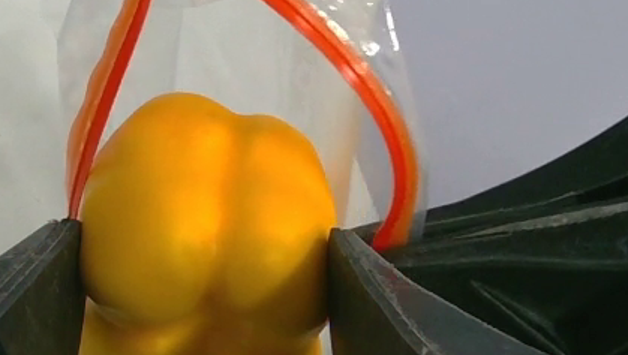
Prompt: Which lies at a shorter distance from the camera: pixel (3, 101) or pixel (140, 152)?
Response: pixel (140, 152)

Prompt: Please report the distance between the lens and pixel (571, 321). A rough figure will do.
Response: roughly 0.21 metres

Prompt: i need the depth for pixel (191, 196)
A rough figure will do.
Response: roughly 0.13 metres

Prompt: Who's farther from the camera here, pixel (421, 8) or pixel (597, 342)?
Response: pixel (421, 8)

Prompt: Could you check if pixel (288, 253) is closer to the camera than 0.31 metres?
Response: yes

